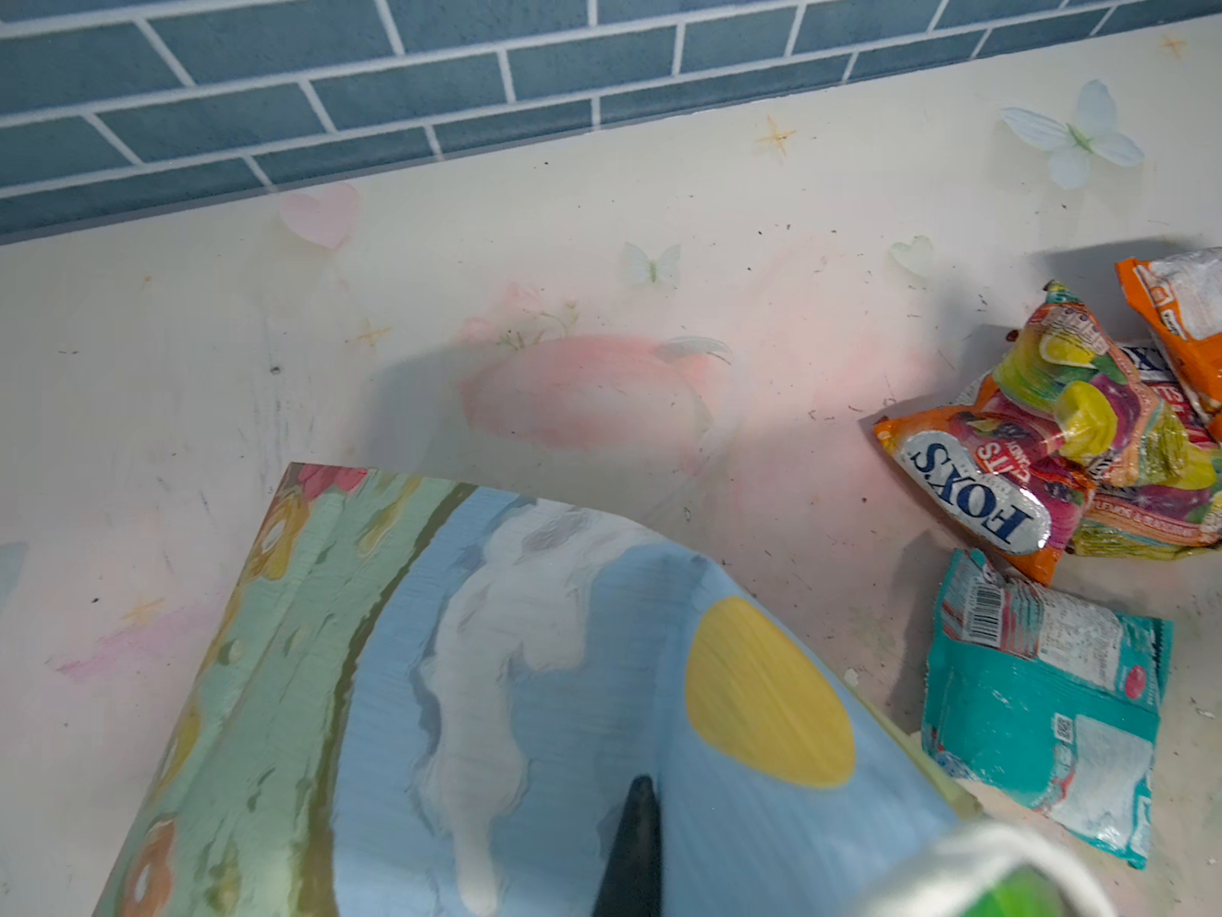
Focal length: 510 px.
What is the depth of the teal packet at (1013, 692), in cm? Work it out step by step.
True size ≈ 13.3 cm
Edges: (929, 661), (1154, 745)
Apparent size = √((1154 - 929)² + (745 - 661)²) = 240 px
Depth = focal length · true size / apparent size = 510 · 13.3 / 240 = 28.3 cm
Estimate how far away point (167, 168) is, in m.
0.352
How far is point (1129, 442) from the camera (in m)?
0.292
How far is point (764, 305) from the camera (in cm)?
36.5
